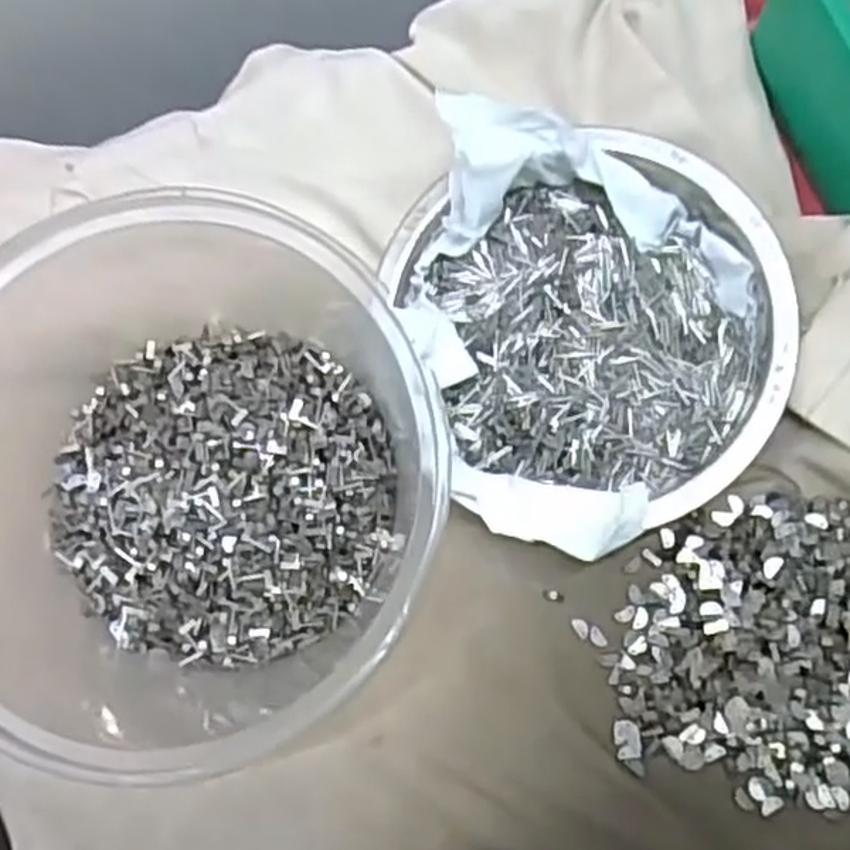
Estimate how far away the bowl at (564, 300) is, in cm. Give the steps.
Opposite edges: (582, 126), (582, 561)
True size ~ 13.0 cm
Apparent size = 561 - 126 = 435 px
Focal length ~ 910 px
Distance = focal length * true size / apparent size = 910 * 13.0 / 435 = 27.2 cm
